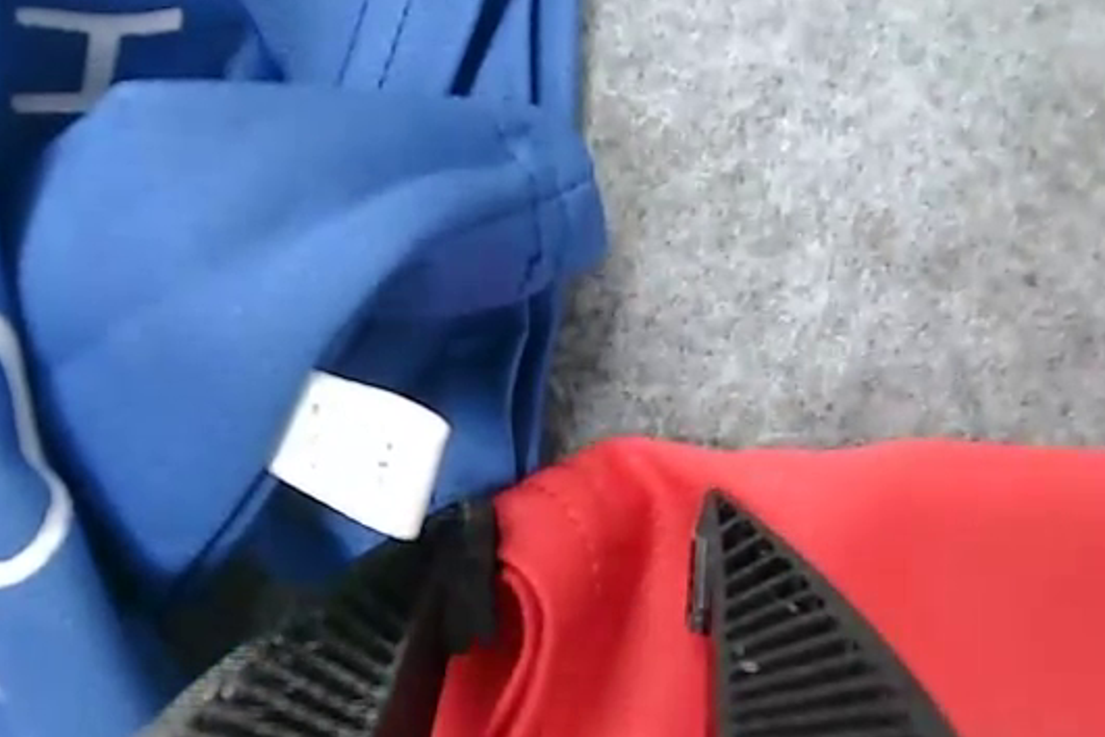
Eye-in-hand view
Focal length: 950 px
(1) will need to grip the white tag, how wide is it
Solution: 16 millimetres.
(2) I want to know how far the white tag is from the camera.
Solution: 92 millimetres.
